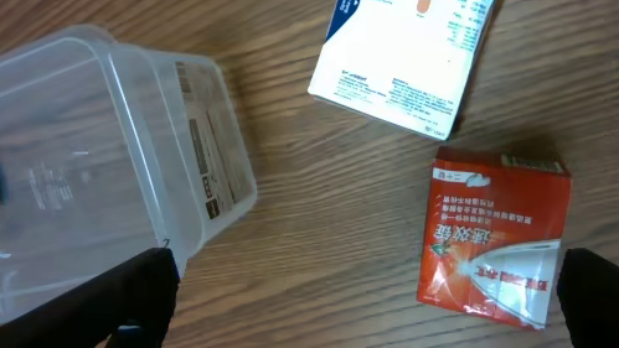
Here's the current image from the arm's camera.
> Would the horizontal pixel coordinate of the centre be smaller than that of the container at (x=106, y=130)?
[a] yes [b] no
[b]
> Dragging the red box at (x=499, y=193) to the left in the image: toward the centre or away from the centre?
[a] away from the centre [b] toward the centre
[b]
